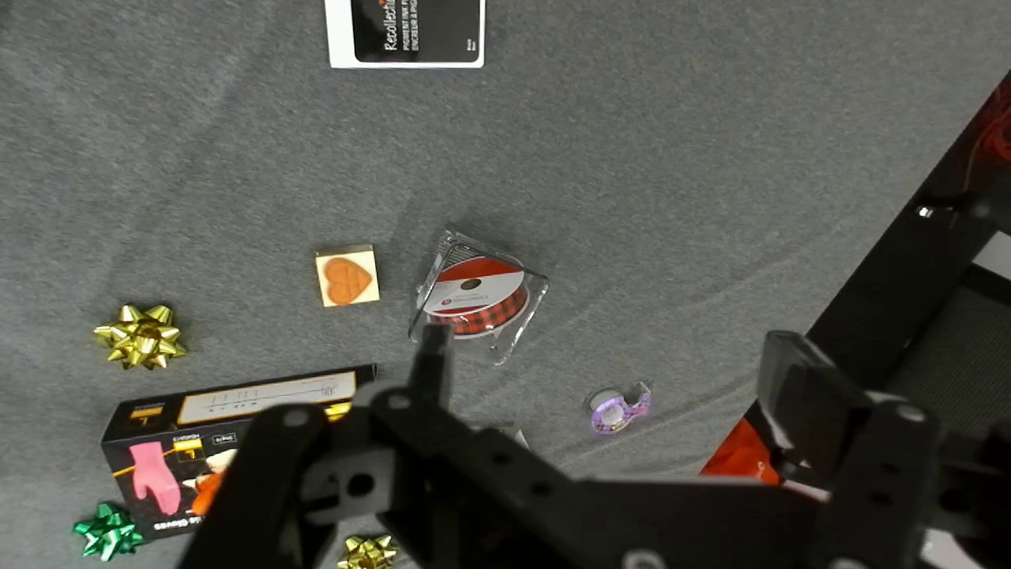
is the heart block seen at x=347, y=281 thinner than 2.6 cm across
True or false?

False.

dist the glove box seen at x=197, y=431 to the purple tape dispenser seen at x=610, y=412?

Around 44.9 cm.

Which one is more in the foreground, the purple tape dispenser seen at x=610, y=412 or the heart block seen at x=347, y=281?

The heart block.

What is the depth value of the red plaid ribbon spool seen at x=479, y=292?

Around 50.6 cm.

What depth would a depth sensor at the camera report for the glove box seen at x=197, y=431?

Around 53.9 cm.

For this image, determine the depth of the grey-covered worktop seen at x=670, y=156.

Around 58.1 cm.

